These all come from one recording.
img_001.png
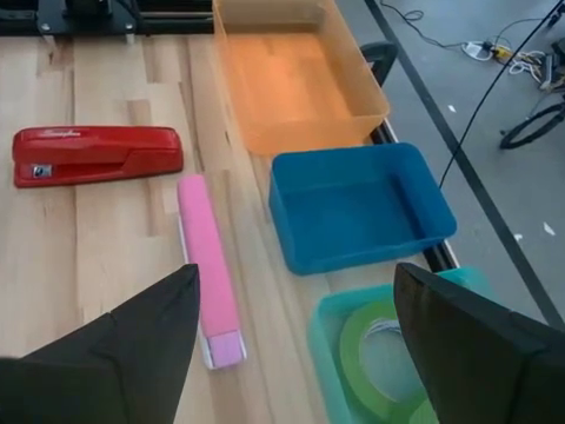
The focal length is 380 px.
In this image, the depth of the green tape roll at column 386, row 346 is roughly forty centimetres.
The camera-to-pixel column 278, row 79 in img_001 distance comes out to fifty-seven centimetres.
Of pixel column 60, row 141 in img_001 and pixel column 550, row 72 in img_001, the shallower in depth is pixel column 60, row 141 in img_001.
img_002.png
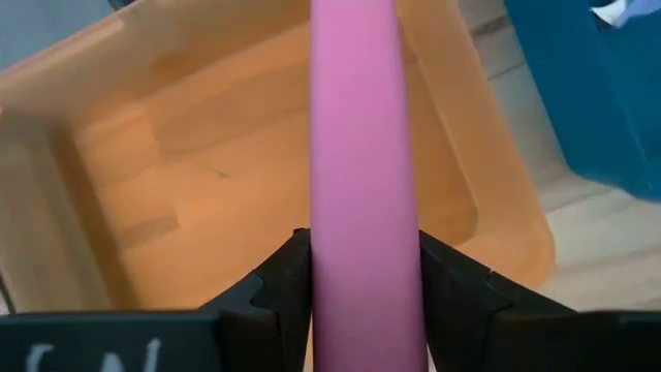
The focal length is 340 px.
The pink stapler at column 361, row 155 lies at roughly ten centimetres from the camera.
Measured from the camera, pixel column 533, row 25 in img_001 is two hundred fifty-three centimetres away.
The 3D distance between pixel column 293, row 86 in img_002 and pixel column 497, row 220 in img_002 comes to fifteen centimetres.
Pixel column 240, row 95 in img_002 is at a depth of twenty-two centimetres.
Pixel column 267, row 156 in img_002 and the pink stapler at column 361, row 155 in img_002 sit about thirteen centimetres from each other.
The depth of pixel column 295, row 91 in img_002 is twenty-one centimetres.
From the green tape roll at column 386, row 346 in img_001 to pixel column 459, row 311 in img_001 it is thirty-five centimetres.
